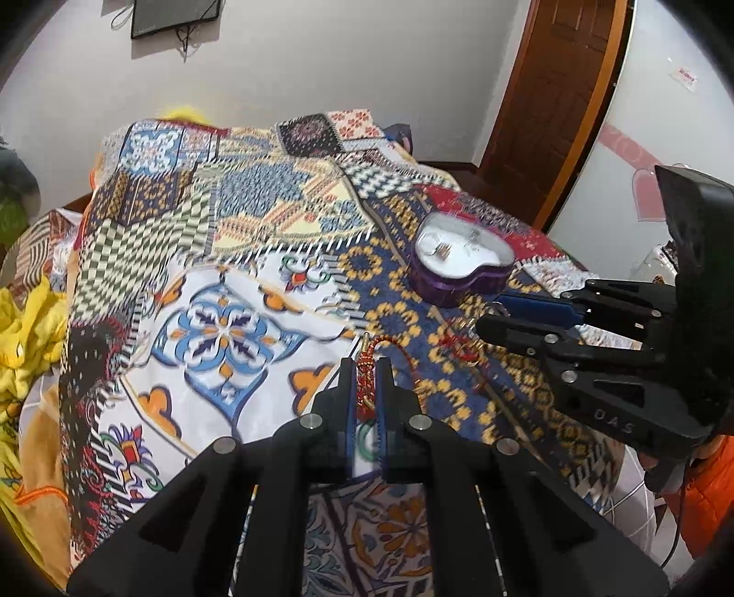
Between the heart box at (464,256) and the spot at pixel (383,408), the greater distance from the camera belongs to the heart box at (464,256).
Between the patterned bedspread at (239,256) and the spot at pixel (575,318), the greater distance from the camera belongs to the patterned bedspread at (239,256).
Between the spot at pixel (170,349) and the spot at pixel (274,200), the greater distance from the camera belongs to the spot at pixel (274,200).
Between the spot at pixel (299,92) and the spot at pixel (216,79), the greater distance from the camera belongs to the spot at pixel (299,92).
